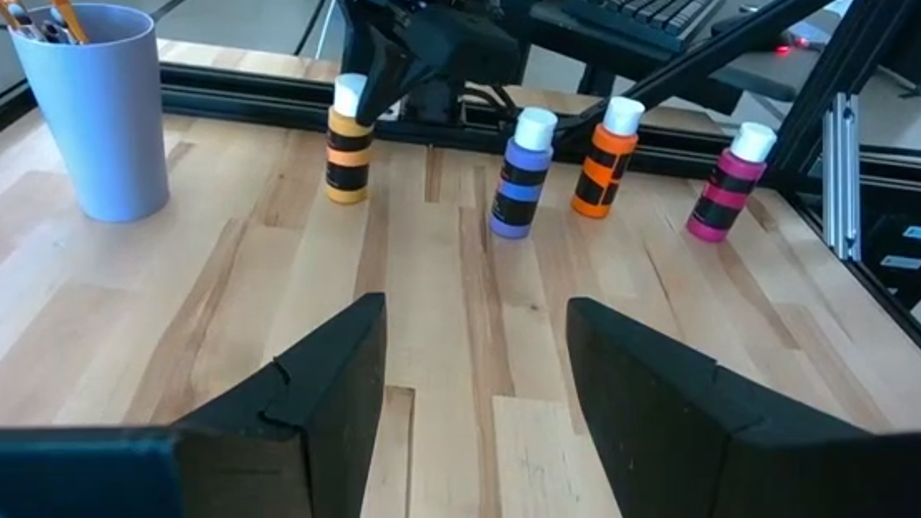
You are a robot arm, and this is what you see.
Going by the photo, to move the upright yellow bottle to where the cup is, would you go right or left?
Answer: Left.
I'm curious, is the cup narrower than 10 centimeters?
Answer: Yes.
